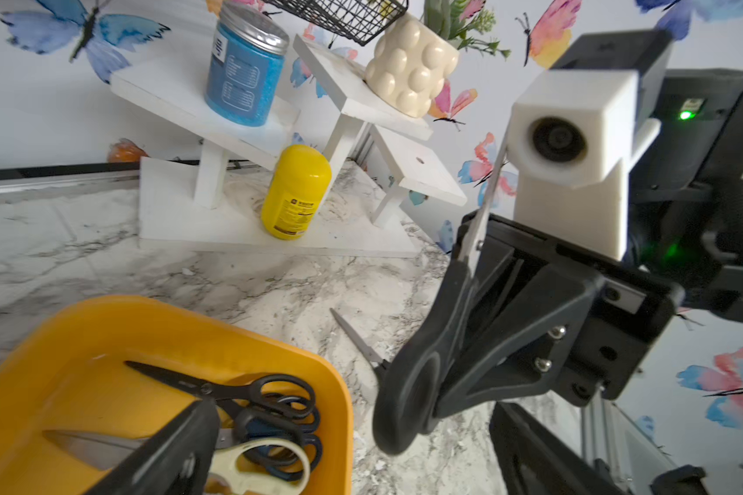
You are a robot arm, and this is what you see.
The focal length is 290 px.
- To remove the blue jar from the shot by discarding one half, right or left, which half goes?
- Left
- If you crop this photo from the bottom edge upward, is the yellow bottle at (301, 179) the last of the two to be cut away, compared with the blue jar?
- No
